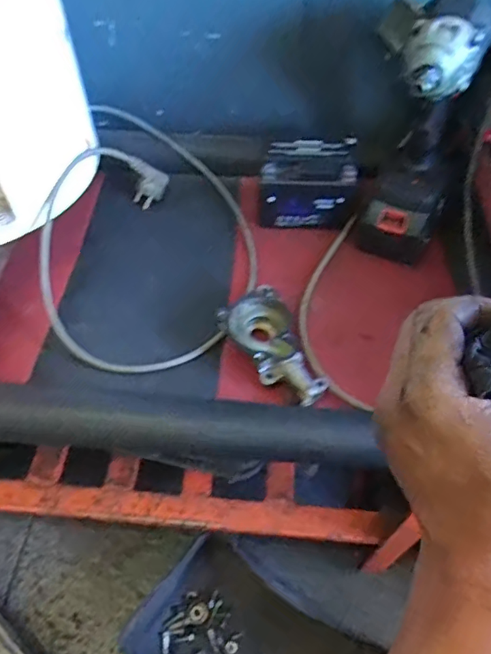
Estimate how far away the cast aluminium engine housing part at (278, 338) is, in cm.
48.7
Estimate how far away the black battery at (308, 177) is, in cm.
60.7
